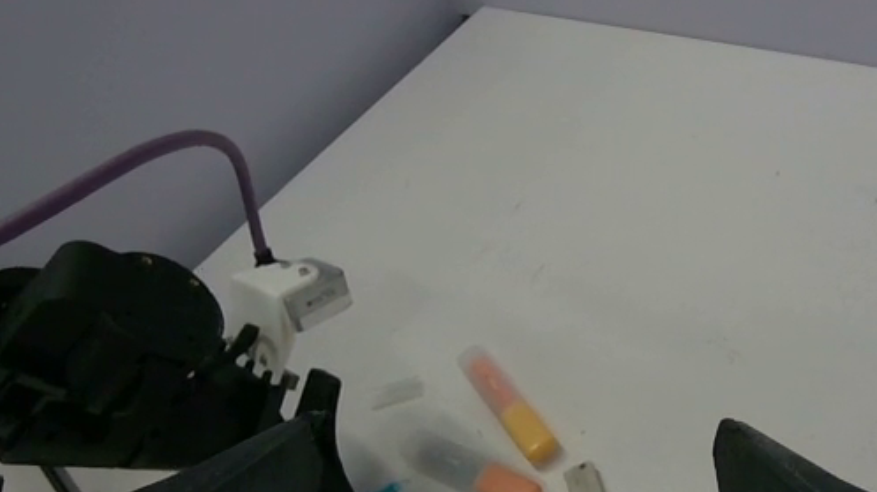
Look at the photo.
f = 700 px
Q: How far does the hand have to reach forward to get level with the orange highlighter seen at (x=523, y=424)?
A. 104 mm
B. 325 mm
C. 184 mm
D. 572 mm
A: C. 184 mm
